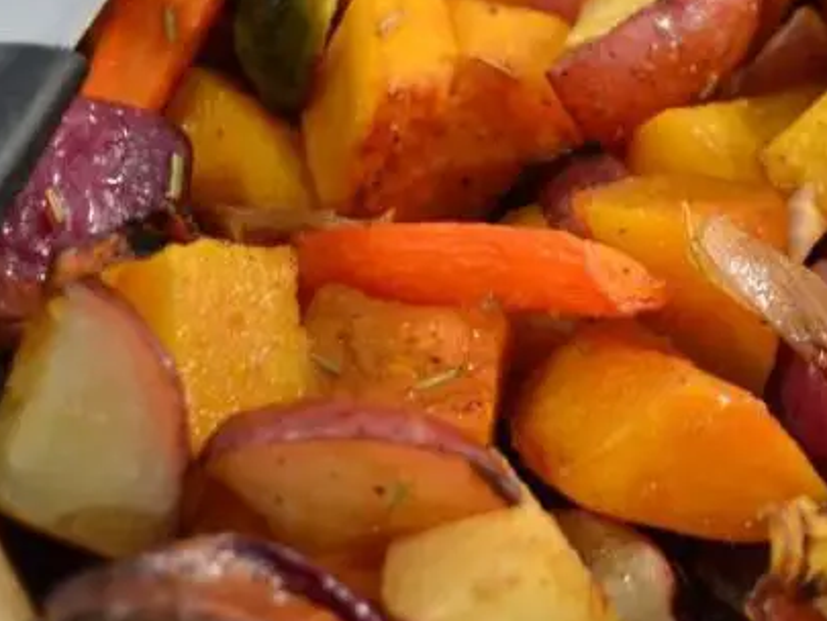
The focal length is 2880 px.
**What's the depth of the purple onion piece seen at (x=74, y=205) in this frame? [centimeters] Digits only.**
32.3

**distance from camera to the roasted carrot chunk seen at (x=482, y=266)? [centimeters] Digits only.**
32.4

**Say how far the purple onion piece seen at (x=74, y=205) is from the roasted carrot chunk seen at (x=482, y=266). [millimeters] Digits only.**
46

